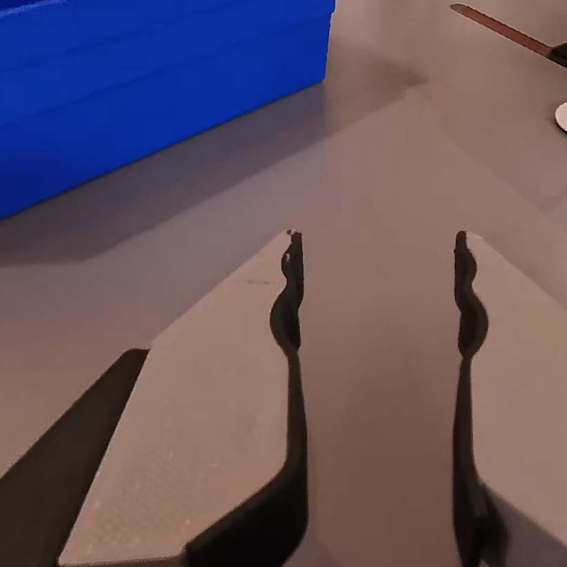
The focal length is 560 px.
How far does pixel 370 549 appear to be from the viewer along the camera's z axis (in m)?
0.191

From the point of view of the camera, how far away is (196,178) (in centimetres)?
35.0

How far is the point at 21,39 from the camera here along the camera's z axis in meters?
0.274

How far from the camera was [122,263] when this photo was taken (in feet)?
0.990

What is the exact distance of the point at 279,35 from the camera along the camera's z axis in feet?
1.211

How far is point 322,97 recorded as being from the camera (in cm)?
41.4

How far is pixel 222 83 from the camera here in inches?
14.41

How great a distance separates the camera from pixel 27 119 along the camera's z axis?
300 millimetres

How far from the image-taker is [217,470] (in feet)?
0.248
